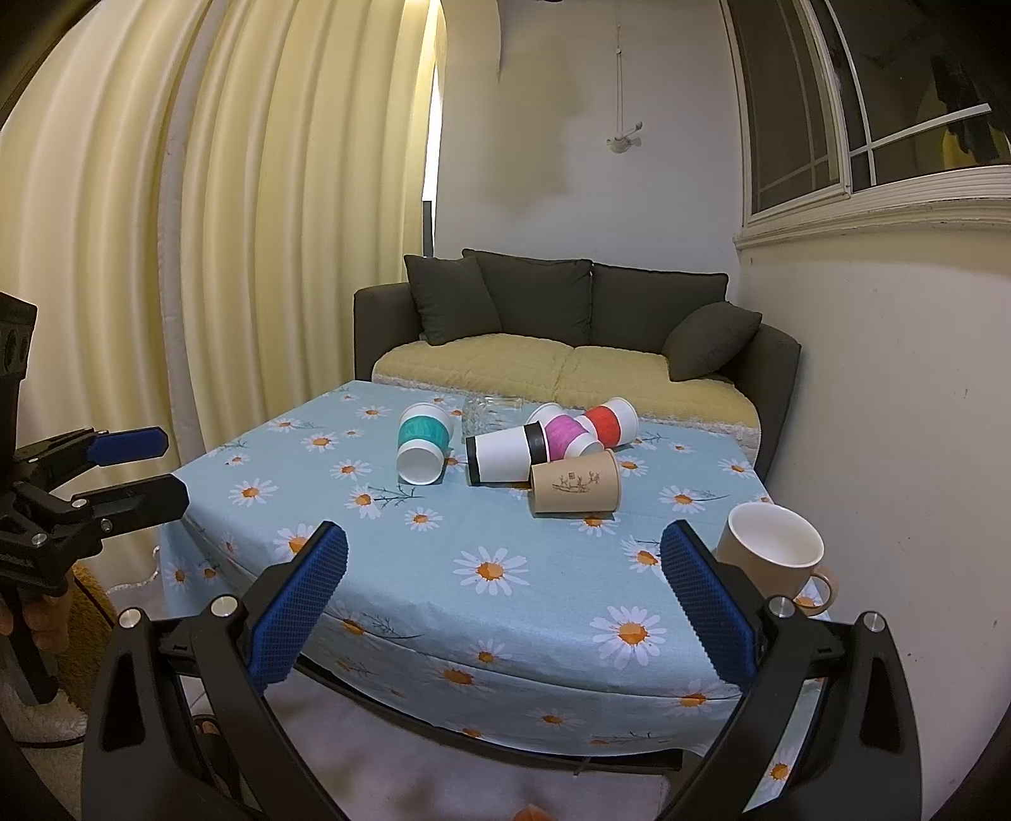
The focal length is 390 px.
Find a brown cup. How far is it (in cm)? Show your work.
Position in the image: (584, 483)
Endpoints: (531, 482), (620, 481)
Apparent span = sqrt((620 - 531)^2 + (482 - 481)^2) = 89 px
True span ≈ 9.1 cm
Depth = focal length * true span / apparent span = 390 * 9.1 / 89 = 39.9 cm
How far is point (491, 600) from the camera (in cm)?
29.3
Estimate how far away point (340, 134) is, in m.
1.027
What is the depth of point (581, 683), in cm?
24.9
